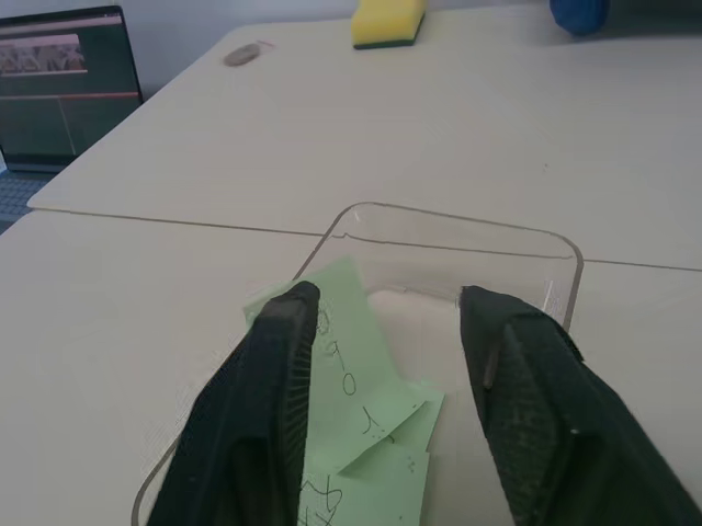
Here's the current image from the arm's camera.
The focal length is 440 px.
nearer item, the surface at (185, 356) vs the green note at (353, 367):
the green note at (353, 367)
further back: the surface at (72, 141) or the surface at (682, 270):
the surface at (72, 141)
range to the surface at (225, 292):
0.273 m
